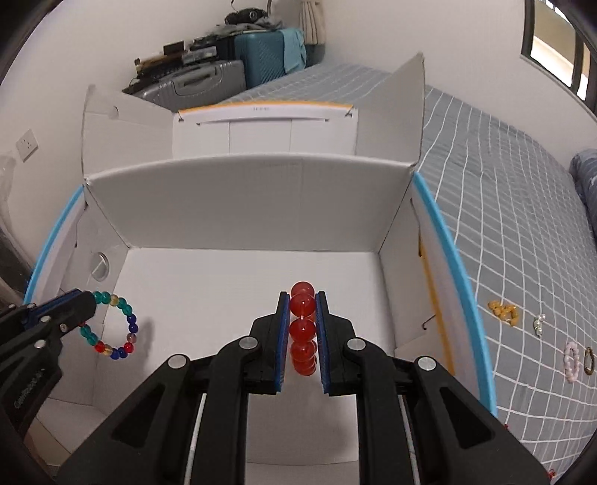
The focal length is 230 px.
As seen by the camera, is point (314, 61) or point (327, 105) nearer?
point (327, 105)

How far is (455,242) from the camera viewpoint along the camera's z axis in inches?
11.05

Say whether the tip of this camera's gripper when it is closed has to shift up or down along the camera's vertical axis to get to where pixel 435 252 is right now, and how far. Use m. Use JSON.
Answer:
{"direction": "up", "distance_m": 0.030}

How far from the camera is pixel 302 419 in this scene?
15.3cm

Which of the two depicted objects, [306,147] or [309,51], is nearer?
[306,147]

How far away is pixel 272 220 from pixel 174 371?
176 millimetres

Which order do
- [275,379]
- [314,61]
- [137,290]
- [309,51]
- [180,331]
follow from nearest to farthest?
[275,379] < [180,331] < [137,290] < [309,51] < [314,61]

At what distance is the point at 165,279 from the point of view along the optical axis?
22.8cm

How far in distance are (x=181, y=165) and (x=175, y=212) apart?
61 millimetres

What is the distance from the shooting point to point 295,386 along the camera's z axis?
0.563 feet

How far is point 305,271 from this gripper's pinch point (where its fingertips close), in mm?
115

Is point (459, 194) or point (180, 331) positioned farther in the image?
point (459, 194)

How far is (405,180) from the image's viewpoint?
0.584ft

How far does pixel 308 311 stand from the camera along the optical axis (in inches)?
4.47

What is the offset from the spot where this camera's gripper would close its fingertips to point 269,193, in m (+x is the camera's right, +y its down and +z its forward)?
(-0.031, -0.079, 0.064)

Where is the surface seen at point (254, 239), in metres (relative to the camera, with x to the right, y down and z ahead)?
(-0.054, -0.004, 0.242)

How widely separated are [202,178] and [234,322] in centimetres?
13.7

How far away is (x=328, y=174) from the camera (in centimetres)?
17.8

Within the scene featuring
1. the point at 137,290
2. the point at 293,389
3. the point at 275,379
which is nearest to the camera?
the point at 275,379

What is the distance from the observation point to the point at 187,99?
1.920 ft

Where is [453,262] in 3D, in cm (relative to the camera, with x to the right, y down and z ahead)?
(9.1, 1.2, 11.9)

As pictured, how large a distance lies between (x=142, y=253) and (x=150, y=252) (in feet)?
0.047

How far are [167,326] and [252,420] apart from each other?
0.126 m

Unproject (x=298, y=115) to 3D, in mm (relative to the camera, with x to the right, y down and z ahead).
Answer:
(-11, -223, 358)

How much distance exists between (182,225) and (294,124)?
0.261 m

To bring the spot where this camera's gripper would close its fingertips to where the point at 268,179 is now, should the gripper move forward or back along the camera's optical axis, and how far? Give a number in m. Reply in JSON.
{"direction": "forward", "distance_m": 0.053}

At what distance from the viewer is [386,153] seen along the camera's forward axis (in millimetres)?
233
